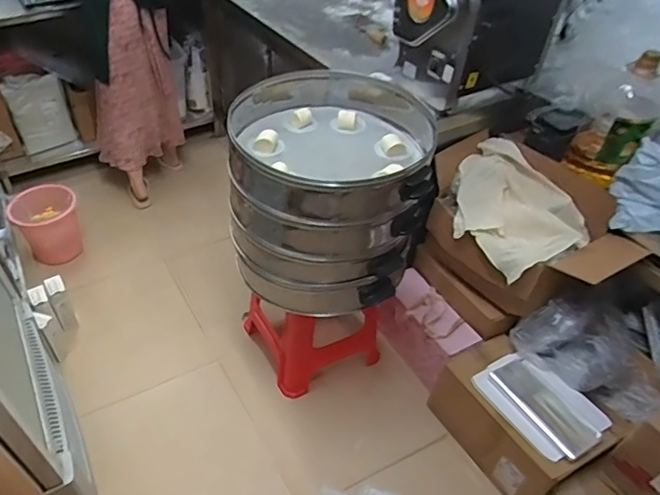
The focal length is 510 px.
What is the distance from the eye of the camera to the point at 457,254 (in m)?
1.588

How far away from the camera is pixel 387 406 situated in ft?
5.731

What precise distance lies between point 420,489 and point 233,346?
0.786 metres

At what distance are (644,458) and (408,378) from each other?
0.749m

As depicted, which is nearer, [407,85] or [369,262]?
[369,262]

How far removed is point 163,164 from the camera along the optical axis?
2545 millimetres

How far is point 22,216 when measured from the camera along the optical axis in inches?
77.23

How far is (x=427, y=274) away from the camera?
1911 millimetres

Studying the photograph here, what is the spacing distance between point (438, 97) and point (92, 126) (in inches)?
74.30

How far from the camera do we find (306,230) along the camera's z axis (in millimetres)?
1241

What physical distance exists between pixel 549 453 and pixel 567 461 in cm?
4.2

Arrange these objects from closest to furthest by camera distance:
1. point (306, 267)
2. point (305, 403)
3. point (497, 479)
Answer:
point (306, 267), point (497, 479), point (305, 403)

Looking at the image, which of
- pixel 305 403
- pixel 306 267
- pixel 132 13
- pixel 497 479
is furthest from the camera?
pixel 132 13

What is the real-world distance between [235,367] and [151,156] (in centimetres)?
123.4

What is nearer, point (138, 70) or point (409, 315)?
point (409, 315)

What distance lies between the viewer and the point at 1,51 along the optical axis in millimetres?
2177

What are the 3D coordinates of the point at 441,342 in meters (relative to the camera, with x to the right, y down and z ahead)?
(0.347, 0.307, 1.669)

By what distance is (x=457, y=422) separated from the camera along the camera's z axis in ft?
5.229

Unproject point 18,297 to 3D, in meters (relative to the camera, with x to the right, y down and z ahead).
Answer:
(-0.970, 0.153, 1.449)

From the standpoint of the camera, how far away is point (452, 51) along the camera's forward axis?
4.591 feet

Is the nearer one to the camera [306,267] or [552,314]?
[306,267]

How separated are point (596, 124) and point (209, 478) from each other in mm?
1435

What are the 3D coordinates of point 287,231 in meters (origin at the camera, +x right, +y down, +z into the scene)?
(-0.110, -0.039, 1.266)
